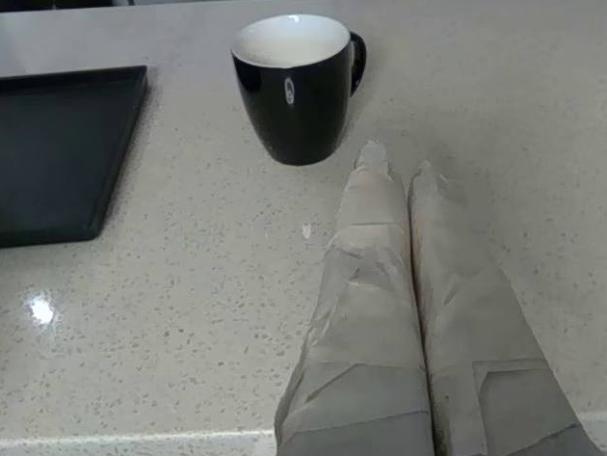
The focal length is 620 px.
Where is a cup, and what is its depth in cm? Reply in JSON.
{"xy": [298, 86], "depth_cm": 44.1}
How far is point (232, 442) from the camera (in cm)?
33.6
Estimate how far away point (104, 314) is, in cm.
39.9
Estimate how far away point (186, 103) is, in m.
0.591
